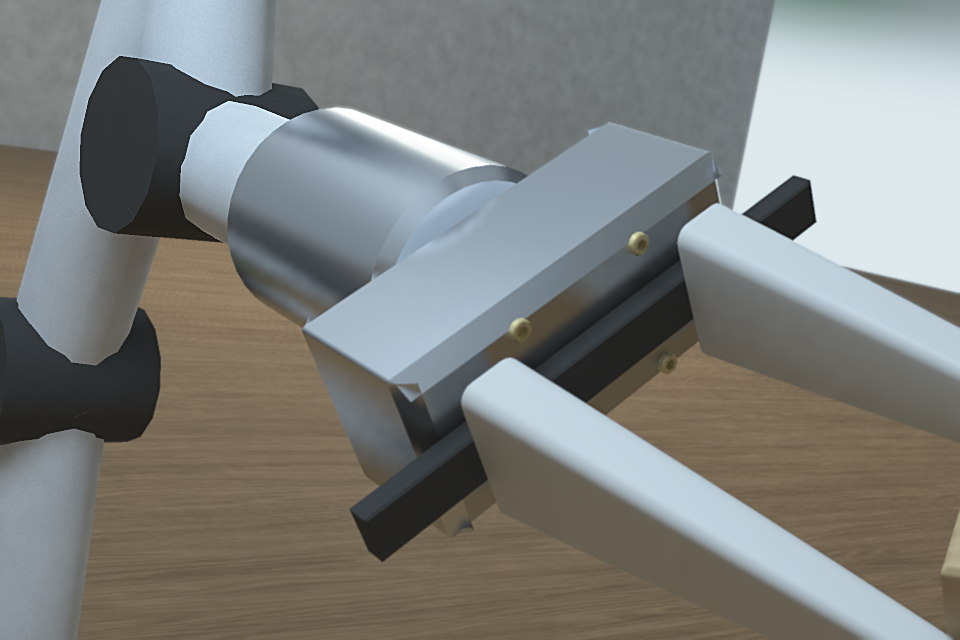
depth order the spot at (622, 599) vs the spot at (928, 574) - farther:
the spot at (928, 574)
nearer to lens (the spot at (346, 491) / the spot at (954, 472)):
the spot at (346, 491)
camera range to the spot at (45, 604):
49 centimeters
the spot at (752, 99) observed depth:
590 centimeters
